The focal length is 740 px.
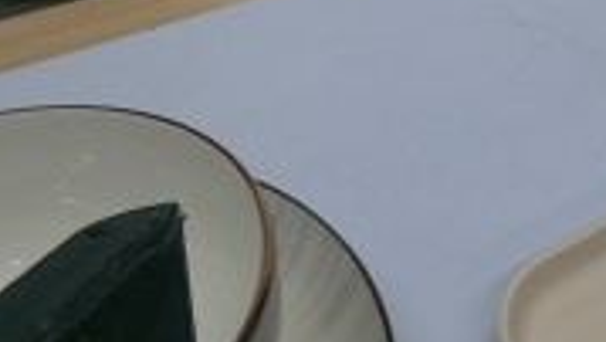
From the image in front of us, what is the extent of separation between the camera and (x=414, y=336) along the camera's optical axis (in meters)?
0.215

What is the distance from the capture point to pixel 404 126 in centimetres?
29.3

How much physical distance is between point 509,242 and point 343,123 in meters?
0.091

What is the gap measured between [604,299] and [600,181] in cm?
5.9

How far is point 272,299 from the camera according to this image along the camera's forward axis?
0.142 m

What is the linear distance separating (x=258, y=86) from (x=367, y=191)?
0.277 ft

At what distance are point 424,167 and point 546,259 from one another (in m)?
0.072

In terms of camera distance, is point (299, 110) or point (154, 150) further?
point (299, 110)

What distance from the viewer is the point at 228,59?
0.344m

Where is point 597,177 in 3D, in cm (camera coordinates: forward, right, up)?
(25.6, 10.8, -0.2)

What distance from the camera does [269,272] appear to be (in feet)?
0.467

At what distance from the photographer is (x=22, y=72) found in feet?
1.153

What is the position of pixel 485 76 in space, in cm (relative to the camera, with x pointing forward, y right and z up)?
(31.4, 8.0, 4.2)

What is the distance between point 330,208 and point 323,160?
0.026m

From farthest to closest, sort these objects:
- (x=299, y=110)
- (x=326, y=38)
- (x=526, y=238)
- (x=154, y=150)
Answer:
1. (x=326, y=38)
2. (x=299, y=110)
3. (x=526, y=238)
4. (x=154, y=150)

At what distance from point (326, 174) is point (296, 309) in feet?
0.256

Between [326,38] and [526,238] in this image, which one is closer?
[526,238]

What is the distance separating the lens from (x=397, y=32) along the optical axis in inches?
13.76

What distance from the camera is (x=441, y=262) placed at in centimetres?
23.6

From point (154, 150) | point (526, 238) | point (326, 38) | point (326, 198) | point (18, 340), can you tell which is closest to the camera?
point (18, 340)

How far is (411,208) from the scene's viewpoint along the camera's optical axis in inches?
10.14

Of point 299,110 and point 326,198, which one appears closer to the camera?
point 326,198

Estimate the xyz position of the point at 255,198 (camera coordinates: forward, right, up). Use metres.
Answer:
(0.160, -0.009, -0.006)
